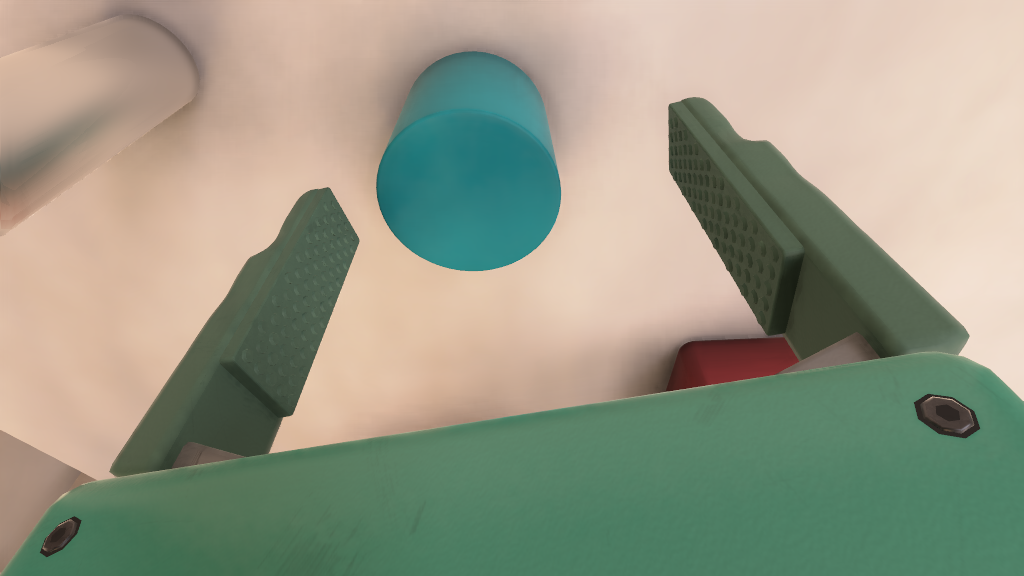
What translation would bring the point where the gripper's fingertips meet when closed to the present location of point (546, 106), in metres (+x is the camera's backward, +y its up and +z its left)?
(-0.031, 0.035, -0.017)

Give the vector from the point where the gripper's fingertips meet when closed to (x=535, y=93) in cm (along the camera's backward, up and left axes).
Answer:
(-1.7, 3.4, -1.2)

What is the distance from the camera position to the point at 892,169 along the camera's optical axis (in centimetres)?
19.4

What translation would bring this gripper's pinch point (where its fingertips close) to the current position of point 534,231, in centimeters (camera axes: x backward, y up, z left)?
(-0.3, -1.6, -1.1)

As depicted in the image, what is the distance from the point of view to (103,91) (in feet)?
0.41

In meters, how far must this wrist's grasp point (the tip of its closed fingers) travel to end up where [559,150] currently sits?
0.05

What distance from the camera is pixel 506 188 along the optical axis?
0.441 ft

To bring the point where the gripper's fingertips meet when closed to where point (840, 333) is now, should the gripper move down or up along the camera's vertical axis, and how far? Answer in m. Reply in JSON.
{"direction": "down", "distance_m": 0.041}

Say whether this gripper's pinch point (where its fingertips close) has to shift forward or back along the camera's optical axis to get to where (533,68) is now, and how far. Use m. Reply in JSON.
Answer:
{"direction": "forward", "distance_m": 0.022}

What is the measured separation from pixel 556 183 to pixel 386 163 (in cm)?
4.9

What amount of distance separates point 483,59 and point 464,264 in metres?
0.07

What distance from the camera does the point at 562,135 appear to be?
181mm

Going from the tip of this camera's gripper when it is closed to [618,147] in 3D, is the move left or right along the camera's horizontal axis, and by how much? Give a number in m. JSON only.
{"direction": "right", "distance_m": 0.048}

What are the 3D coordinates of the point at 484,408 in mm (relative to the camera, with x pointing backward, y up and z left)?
(-310, -83, 19)

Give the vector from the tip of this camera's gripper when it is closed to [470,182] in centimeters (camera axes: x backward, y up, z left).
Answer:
(0.9, -0.3, 0.8)

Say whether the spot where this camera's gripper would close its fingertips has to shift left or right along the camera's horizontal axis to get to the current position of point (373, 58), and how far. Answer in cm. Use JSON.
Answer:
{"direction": "left", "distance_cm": 4.5}

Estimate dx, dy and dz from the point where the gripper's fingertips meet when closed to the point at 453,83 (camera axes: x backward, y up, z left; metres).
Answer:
(0.007, 0.027, 0.013)

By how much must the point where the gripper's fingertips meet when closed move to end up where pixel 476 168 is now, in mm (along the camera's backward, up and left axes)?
(12, 0, 6)

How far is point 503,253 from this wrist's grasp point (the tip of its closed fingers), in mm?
24
